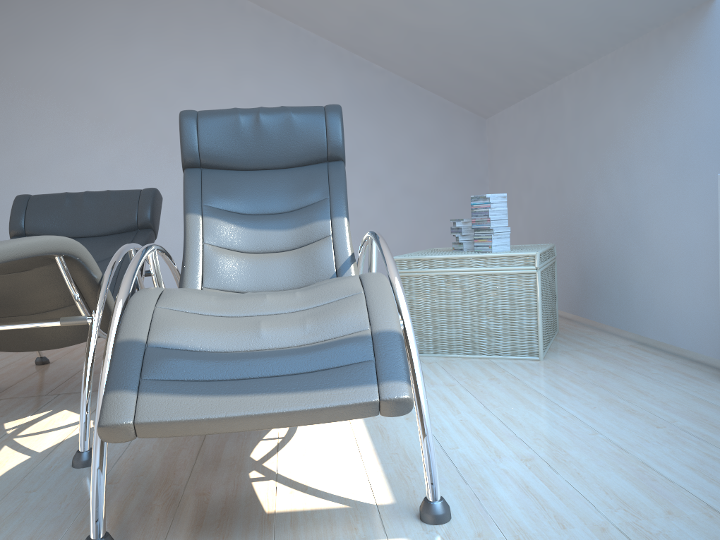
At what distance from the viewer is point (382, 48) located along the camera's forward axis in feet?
15.6

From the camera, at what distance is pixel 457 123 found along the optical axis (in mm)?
5309

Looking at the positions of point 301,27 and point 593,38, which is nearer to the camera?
point 593,38

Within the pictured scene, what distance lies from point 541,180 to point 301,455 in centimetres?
299

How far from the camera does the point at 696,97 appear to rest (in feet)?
8.64

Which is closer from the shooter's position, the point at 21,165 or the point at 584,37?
the point at 584,37

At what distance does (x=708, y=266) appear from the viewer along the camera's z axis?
8.63 feet

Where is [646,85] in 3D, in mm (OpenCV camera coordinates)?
(1366, -877, 2980)

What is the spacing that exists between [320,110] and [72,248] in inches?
50.4

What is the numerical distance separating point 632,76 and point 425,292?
58.2 inches

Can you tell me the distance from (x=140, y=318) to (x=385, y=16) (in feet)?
10.6

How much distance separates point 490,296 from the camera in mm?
3023

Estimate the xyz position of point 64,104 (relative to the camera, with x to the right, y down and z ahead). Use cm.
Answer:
(-233, -130, 494)

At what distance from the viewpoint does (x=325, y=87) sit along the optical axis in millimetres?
5160

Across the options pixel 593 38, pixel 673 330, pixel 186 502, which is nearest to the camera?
pixel 186 502

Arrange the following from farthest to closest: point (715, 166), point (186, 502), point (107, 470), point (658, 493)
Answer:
point (715, 166)
point (107, 470)
point (186, 502)
point (658, 493)

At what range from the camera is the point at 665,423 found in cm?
200

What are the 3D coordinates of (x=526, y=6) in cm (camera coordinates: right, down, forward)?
(85, -135, 319)

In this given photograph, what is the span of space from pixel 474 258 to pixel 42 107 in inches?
149

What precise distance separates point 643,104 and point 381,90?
259cm

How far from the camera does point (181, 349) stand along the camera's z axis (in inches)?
56.8

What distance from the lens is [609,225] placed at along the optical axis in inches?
134

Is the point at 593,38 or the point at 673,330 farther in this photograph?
the point at 593,38
